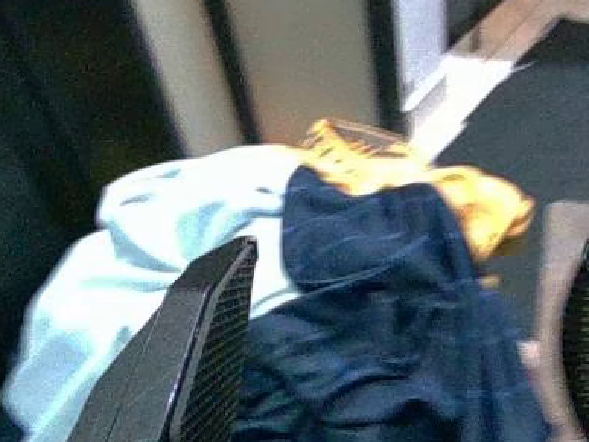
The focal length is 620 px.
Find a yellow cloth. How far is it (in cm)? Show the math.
Location: (359, 159)
Edges: (311, 126), (519, 234)
Span in the image = √((519 - 311)² + (234 - 126)²) = 234 px
Real span ≈ 18.3 cm
Distance = focal length × real span / span in the image = 620 × 18.3 / 234 = 48.5 cm
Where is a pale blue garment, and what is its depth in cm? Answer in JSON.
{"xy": [169, 212], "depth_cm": 37.2}
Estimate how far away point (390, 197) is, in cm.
35.4
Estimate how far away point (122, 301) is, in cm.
35.6
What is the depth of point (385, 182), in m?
0.430
